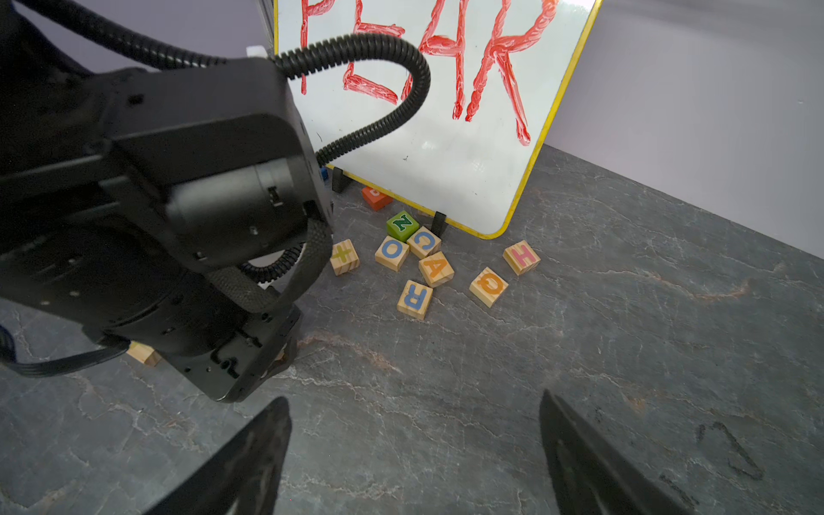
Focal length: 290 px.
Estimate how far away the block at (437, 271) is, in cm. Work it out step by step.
True size: about 3.4 cm
Opposite edges: (429, 255), (443, 283)
Size in the image = sqrt((443 - 429)^2 + (283 - 255)^2) = 31 px
Distance from the camera = focal length * true size / size in the image = 290 * 3.4 / 31 = 31.8 cm
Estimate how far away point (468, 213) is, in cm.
33.7
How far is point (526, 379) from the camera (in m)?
0.28
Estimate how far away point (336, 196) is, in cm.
39.9
